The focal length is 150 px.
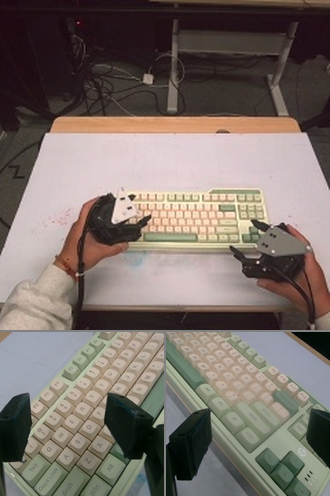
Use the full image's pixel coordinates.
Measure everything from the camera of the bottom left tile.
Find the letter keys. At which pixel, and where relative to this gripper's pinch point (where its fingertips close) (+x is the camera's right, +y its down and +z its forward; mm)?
(94, 393), offset (24, -19, 66)

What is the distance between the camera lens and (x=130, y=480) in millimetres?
135

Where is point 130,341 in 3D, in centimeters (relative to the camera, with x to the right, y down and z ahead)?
(6.3, -9.5, 20.6)

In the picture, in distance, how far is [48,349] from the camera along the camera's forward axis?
0.937 feet

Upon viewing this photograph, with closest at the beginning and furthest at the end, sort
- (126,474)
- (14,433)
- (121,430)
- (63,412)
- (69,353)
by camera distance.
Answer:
(14,433), (121,430), (126,474), (63,412), (69,353)

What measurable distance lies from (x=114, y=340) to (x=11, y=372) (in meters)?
0.190

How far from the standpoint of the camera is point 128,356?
194 millimetres

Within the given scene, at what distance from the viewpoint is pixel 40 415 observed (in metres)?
0.169

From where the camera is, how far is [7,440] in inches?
2.92

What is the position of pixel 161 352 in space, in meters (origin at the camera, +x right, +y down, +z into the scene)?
(0.093, -0.073, 0.190)

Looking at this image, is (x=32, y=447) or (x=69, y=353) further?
(x=69, y=353)

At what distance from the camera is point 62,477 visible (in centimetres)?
13.6

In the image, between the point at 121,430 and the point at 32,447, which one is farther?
the point at 32,447

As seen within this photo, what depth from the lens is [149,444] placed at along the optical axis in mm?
85

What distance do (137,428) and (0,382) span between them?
26.4 cm

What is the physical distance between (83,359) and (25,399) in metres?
0.124

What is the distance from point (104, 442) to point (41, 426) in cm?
6.8

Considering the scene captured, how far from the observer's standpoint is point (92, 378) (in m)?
0.183
